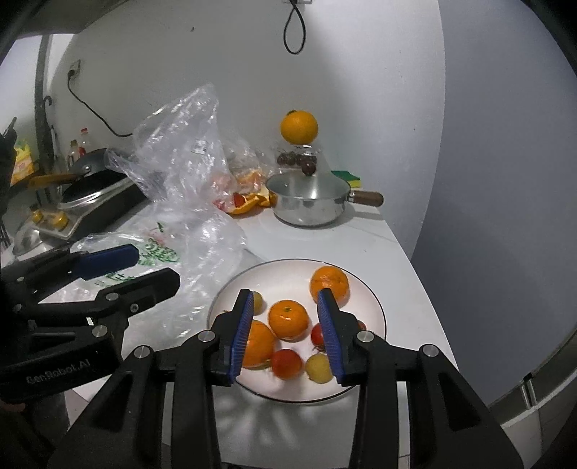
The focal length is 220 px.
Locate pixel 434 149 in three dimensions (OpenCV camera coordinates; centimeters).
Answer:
(50.3, -28.9, 58.2)

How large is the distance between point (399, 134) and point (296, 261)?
57.3 centimetres

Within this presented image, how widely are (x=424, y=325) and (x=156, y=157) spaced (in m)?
0.525

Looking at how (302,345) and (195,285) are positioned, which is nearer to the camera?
(302,345)

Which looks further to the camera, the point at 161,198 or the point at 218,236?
the point at 161,198

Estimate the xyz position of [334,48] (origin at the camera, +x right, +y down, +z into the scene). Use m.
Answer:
(0.144, -0.543, 0.459)

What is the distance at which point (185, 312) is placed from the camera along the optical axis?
0.231m

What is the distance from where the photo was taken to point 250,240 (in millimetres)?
374

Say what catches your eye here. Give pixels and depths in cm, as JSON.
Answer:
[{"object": "plate", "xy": [375, 307], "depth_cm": 21.1}]

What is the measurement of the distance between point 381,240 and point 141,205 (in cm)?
58.8

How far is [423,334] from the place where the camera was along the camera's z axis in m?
0.202

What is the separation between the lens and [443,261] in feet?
1.387

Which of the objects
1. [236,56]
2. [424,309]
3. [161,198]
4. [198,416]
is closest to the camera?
[198,416]

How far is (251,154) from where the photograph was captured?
19.86 inches

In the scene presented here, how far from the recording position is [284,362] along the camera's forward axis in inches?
6.44

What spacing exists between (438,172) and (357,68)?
1.240ft

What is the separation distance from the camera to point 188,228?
339 millimetres

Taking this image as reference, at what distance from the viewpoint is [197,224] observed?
0.285 metres
